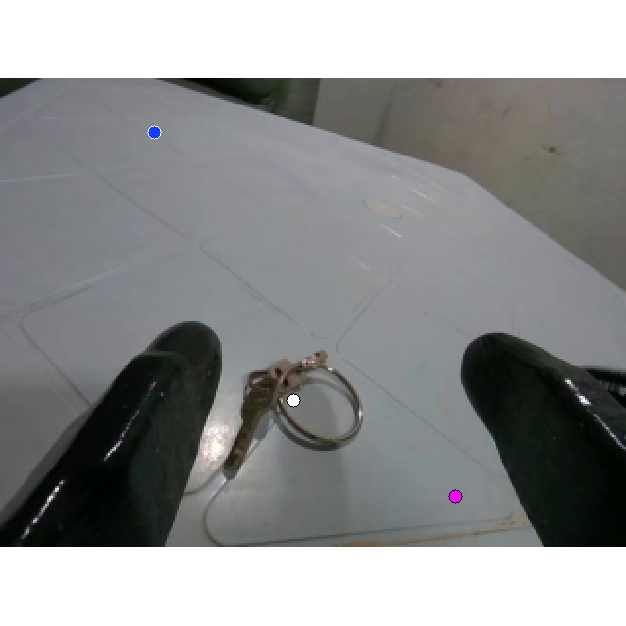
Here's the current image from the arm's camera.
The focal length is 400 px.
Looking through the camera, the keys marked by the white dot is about 6.6 inches away.
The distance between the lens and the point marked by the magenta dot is 6.1 inches.
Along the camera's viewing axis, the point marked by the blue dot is 16.5 inches out.
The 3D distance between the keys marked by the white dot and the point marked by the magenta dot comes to 2.9 inches.
